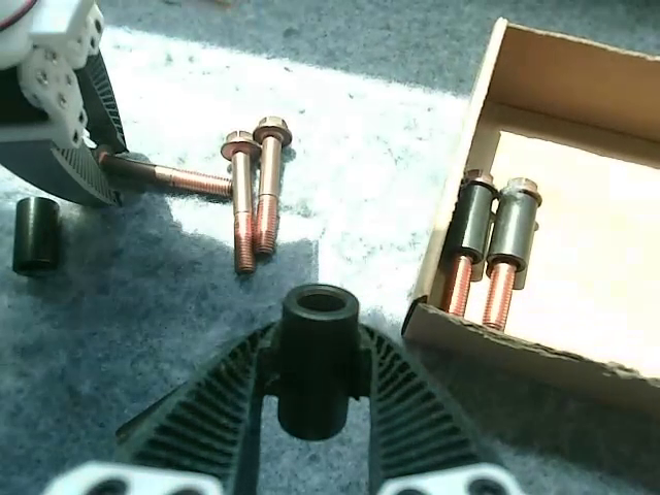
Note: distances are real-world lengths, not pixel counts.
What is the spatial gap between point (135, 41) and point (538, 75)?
0.234 meters

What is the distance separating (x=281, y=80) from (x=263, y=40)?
36 millimetres

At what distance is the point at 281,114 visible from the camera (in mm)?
260

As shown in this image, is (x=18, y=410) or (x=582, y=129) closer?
(x=18, y=410)

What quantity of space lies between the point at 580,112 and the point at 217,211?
0.655ft

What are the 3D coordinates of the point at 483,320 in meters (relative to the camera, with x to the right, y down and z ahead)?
(0.061, 0.031, 0.200)

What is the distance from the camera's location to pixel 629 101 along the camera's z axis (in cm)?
23.7

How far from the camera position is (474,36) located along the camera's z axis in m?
0.292

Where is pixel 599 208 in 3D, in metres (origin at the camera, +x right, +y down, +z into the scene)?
(0.129, -0.020, 0.233)

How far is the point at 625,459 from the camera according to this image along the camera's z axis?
181 mm

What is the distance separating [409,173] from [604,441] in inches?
5.77

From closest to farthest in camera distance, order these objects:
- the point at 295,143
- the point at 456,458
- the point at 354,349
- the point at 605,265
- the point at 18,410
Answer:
the point at 456,458
the point at 354,349
the point at 18,410
the point at 605,265
the point at 295,143

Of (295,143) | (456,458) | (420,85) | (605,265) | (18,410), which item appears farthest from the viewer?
(420,85)

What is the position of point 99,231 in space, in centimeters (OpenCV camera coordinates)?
(-11.6, -0.8, 22.5)

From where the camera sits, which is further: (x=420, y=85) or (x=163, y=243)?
(x=420, y=85)

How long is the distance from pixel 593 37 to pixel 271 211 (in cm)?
23.4

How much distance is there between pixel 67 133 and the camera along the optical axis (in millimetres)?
165

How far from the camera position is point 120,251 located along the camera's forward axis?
0.724ft

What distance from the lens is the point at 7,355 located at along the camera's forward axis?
19.7 cm

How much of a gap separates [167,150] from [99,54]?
5.3cm

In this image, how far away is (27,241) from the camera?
0.675 feet

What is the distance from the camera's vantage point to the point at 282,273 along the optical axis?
0.709ft

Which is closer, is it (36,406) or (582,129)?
(36,406)
